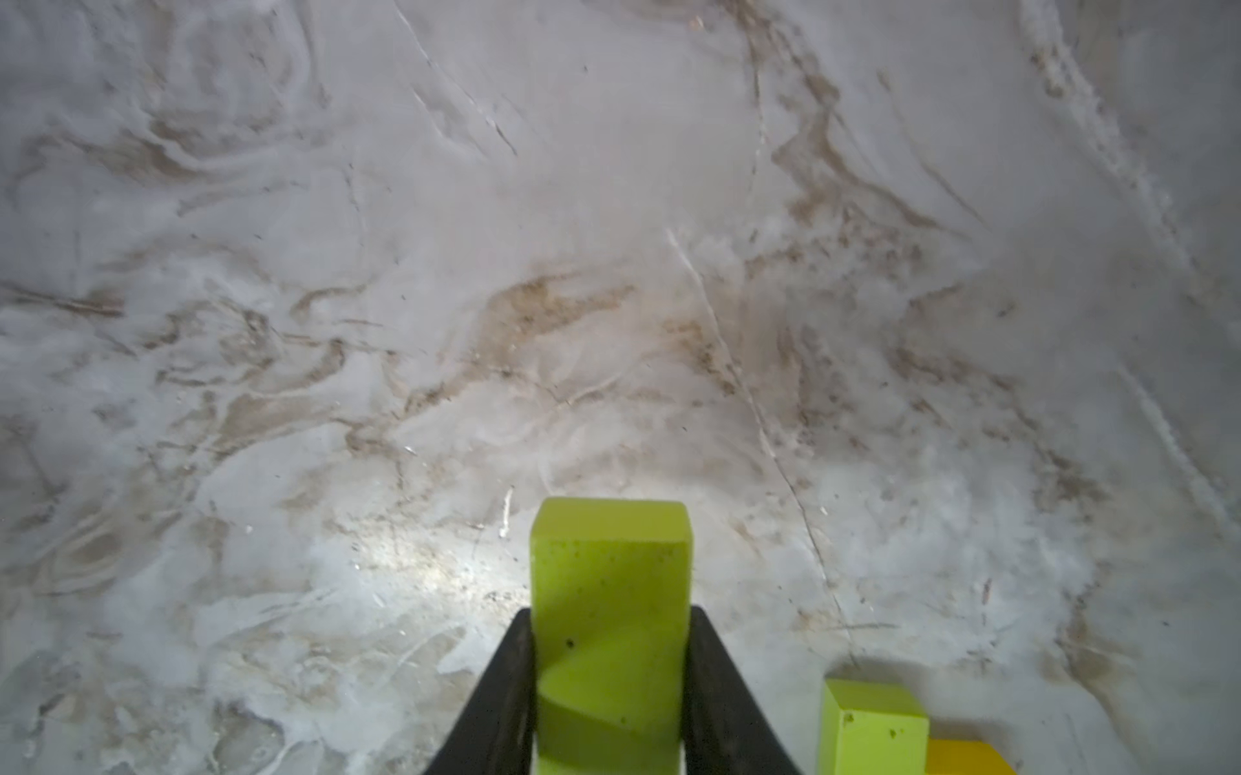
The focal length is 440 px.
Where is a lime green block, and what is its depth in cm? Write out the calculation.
Location: (609, 550)
Opposite edges: (534, 636), (687, 636)
Span in pixels = 687 - 534 = 153 px
True span: about 2.8 cm
Depth = focal length * true span / span in pixels = 440 * 2.8 / 153 = 8.1 cm
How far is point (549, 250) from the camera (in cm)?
16.3
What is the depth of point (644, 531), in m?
0.078
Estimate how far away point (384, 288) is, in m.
0.169
